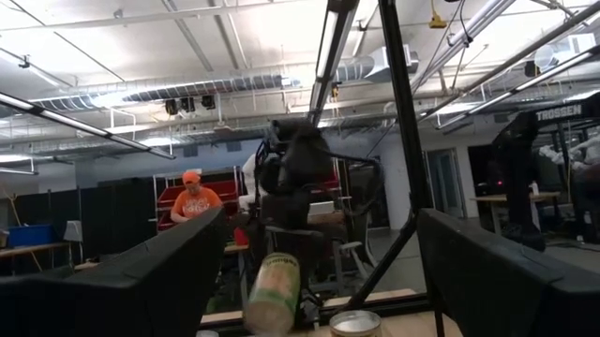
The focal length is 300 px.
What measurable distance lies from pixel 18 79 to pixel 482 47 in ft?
17.84

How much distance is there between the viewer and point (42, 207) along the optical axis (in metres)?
4.25

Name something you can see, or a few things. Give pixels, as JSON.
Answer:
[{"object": "orange shirt", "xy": [195, 201]}]

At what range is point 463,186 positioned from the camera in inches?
187.88

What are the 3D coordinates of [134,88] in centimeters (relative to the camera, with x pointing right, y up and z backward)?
(-193.8, 95.9, -348.5)

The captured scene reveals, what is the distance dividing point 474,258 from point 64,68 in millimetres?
4369

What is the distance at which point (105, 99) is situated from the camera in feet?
11.50

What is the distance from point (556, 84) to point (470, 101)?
4.631ft

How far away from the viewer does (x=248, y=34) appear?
3.16 m

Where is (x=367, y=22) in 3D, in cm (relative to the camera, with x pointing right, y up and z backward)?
(68.0, 153.6, -312.1)

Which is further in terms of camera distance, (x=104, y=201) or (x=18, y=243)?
(x=104, y=201)

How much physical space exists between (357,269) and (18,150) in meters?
5.36

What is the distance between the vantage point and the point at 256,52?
11.371 ft

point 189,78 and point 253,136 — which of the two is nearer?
point 189,78

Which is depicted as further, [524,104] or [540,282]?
[524,104]

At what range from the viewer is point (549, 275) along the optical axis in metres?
0.06

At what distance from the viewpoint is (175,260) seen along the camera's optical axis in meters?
0.07

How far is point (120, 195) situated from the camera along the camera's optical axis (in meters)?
4.20
